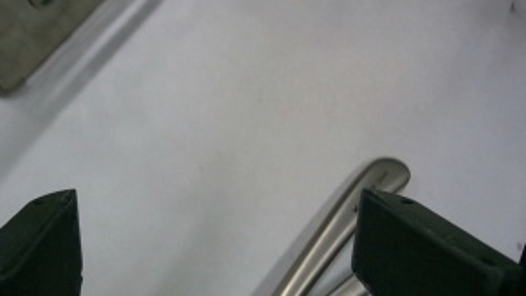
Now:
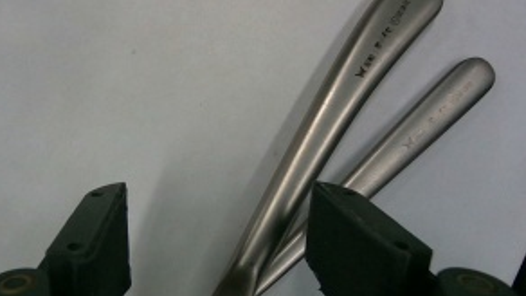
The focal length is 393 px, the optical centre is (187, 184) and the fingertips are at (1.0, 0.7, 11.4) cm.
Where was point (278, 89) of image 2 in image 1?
[296, 211]
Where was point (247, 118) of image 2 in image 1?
[273, 226]
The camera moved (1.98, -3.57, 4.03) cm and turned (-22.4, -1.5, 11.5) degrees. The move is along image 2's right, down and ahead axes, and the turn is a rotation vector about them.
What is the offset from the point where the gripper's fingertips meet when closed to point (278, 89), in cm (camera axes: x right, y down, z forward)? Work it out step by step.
In image 1: (296, 211)
Lens distortion: small
Corrected for the turn = (296, 211) rotated by (22.4, 1.5, -11.5) degrees = (302, 28)
Parallax in y = 28 - 89 = -61 px
Pixels from centre = 28 - 184 = -156 px
Depth = (focal length * move down - pixels from centre * move ahead) / parallax = (393 * (-3.57) - (-156) * 4.03) / (-61) = (-1403.01 - (-628.68)) / (-61) = -774.33 / (-61) = 12.7 cm
Right of the camera = (x - centre x) * depth / focal length = (278 - 187) * 12.7 / 393 = 2.9 cm
Down from the camera = (y - centre y) * depth / focal length = (89 - 184) * 12.7 / 393 = -3.1 cm
From the fingertips = (right, down, depth) - fingertips = (2.9, -3.1, 12.7) - (1.0, 0.7, 11.4) = (1.9, -3.8, 1.3) cm
Between the fingers? no
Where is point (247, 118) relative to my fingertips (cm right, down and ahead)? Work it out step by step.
In image 1: (273, 226)
Lens distortion: small
Corrected for the turn = (273, 226) rotated by (22.4, 1.5, -11.5) degrees = (279, 49)
Parallax in y = 49 - 118 = -69 px
Pixels from centre = 49 - 184 = -135 px
Depth = (focal length * move down - pixels from centre * move ahead) / parallax = (393 * (-3.57) - (-135) * 4.03) / (-69) = (-1403.01 - (-544.05)) / (-69) = -858.96 / (-69) = 12.4 cm
Right of the camera = (x - centre x) * depth / focal length = (247 - 187) * 12.4 / 393 = 1.9 cm
Down from the camera = (y - centre y) * depth / focal length = (118 - 184) * 12.4 / 393 = -2.1 cm
From the fingertips = (right, down, depth) - fingertips = (1.9, -2.1, 12.4) - (1.0, 0.7, 11.4) = (0.9, -2.8, 1.0) cm
Between the fingers? no
